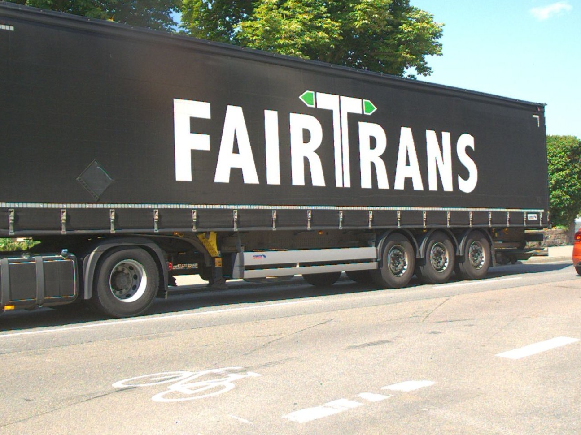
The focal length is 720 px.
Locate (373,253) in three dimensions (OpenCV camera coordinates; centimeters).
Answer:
(156, 65, 1368)

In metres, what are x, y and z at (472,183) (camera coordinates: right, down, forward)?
(3.97, -0.72, 15.77)

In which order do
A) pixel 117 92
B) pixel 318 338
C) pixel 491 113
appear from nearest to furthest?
1. pixel 318 338
2. pixel 117 92
3. pixel 491 113

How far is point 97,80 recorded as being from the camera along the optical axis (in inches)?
394

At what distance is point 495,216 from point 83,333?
33.8ft

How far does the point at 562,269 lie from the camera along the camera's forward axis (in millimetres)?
18258

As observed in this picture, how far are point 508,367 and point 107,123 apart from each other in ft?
20.3

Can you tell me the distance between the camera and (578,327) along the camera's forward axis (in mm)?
9181

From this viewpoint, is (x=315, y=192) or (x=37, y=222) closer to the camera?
(x=37, y=222)

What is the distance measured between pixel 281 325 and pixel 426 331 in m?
1.86

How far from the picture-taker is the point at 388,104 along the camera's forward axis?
14119 mm

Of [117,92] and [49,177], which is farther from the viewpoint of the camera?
[117,92]

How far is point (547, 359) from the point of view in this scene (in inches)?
290

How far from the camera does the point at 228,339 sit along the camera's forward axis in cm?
843

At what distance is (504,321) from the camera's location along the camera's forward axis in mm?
9545

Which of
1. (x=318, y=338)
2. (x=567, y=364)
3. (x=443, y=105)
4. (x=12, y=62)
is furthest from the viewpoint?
(x=443, y=105)

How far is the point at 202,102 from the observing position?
11.3m

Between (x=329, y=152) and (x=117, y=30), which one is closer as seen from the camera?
(x=117, y=30)

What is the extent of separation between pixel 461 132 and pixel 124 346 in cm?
989

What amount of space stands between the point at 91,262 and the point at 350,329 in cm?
367

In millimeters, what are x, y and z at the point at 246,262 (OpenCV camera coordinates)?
(-722, 704, 11788)

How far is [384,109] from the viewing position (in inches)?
553

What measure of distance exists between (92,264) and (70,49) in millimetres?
2823
